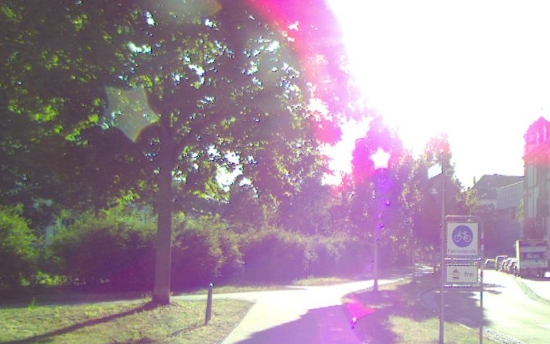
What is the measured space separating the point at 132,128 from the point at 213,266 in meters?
13.3

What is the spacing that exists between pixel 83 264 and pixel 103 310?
9.58 metres

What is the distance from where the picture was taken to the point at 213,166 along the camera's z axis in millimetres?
19645

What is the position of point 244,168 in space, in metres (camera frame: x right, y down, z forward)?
(-0.77, -0.08, 19.22)

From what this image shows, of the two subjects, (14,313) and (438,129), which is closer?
(14,313)

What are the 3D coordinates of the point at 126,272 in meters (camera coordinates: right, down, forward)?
(-4.85, 3.25, 23.57)

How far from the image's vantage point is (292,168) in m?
19.0

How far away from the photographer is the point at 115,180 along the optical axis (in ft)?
58.3

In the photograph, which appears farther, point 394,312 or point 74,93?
point 394,312

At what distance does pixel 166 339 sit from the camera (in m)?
9.94

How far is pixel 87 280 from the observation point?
22.9 metres

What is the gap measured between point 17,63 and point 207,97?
14.4 ft

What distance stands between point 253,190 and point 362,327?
25.7 ft

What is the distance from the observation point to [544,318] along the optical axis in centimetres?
1506

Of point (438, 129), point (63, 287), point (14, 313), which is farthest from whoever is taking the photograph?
point (438, 129)

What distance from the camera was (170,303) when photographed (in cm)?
1559

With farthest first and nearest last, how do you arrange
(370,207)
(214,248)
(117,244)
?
1. (214,248)
2. (370,207)
3. (117,244)

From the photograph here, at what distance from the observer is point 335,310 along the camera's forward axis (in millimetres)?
15320

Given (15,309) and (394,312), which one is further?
(394,312)

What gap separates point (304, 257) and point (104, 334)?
2574 cm

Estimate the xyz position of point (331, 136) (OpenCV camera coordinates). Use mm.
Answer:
(1562, -896, 18511)

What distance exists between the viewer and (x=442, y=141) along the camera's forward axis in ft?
152

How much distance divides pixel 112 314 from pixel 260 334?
148 inches
